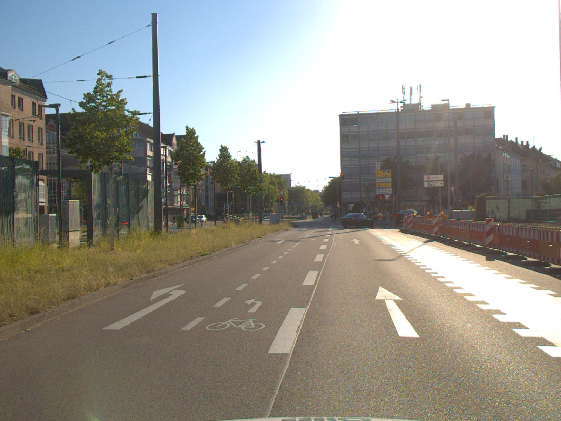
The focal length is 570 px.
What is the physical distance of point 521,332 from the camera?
7.22 meters

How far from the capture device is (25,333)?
7.54 meters

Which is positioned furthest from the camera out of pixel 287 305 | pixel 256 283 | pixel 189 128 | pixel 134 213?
pixel 189 128

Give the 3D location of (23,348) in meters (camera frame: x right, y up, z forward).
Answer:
(-2.97, -1.52, 6.63)

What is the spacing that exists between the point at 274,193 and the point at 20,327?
61.2 meters

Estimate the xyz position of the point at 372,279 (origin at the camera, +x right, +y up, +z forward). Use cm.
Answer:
(213, -154, 1311)

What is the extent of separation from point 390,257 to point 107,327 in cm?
1328

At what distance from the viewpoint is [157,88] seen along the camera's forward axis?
25.0 metres

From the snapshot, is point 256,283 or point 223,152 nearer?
point 256,283

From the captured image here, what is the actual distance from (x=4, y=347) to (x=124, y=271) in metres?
6.93

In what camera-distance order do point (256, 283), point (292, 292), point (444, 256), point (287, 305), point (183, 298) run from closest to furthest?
point (287, 305), point (183, 298), point (292, 292), point (256, 283), point (444, 256)

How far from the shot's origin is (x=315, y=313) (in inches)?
344

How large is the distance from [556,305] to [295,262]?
9485 mm

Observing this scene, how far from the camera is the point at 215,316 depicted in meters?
8.54

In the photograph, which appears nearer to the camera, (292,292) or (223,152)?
(292,292)

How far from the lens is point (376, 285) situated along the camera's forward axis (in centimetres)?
1175

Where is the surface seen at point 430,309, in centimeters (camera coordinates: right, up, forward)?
(240, -150, 898)

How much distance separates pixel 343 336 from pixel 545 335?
8.46ft

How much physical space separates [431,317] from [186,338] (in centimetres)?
360

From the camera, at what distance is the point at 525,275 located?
13.9 metres

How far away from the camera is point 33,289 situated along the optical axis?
35.0 ft

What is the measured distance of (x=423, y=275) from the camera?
1397 centimetres

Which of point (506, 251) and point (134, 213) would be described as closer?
point (506, 251)
